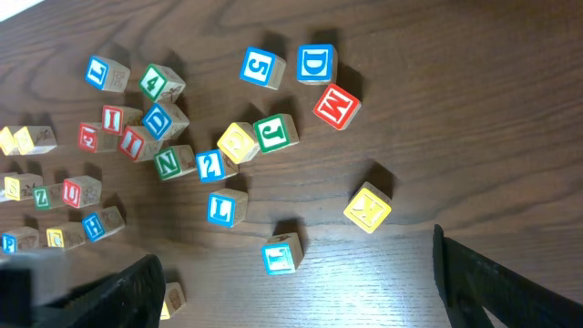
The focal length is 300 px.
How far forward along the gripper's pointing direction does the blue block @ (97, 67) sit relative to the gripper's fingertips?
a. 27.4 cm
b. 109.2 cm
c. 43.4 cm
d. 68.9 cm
a
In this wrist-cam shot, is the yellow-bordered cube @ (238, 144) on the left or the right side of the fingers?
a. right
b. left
b
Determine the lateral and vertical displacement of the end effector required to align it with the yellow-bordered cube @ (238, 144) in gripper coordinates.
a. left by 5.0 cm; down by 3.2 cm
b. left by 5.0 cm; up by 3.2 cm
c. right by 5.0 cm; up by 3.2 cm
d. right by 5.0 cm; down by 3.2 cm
a
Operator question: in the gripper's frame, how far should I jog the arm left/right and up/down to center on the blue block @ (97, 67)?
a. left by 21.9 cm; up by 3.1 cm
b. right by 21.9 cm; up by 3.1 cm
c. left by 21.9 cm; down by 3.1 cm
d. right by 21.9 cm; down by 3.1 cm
a
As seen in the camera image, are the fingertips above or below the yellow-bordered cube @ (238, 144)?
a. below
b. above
a
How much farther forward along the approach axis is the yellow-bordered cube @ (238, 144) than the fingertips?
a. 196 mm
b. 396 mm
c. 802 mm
a
